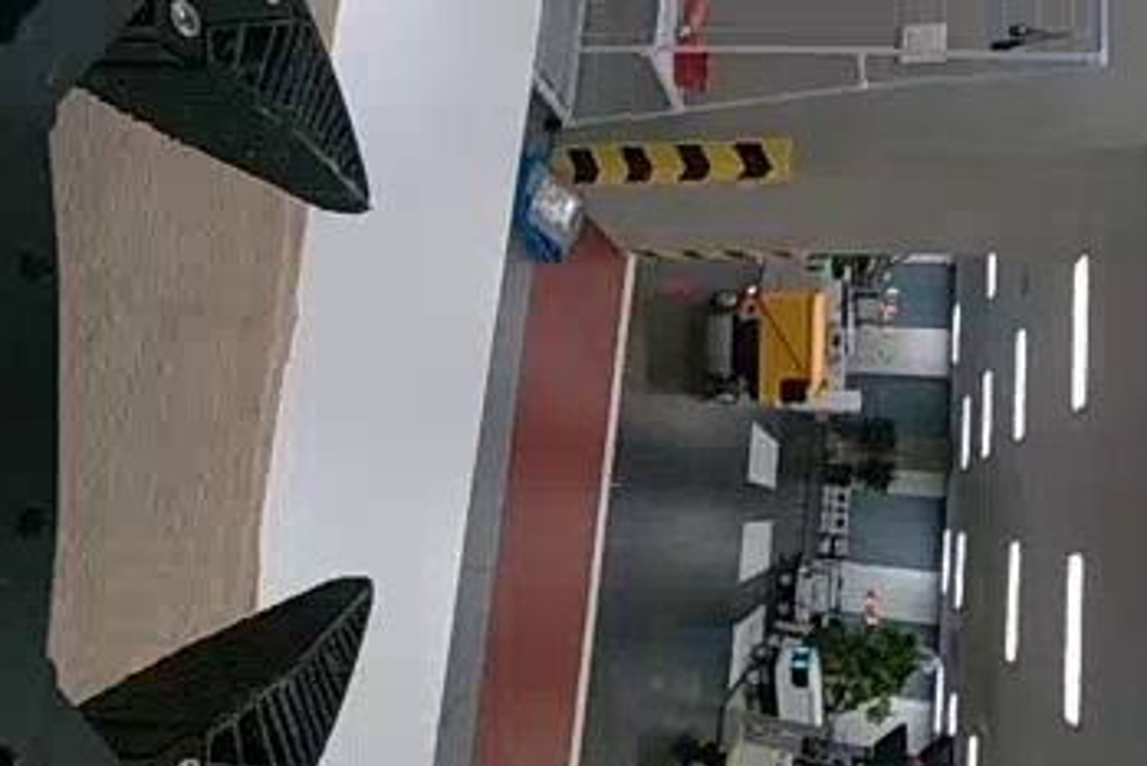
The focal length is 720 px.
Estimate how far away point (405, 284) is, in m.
0.45
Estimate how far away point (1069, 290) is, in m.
6.54
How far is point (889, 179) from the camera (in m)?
2.14
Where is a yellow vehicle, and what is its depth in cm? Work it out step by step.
Location: (767, 327)
Endpoints: (767, 294), (767, 402)
Size in pixels = 402 - 294 = 108 px
Actual size ~ 71.3 cm
Depth = focal length * actual size / size in pixels = 720 * 71.3 / 108 = 475.3 cm
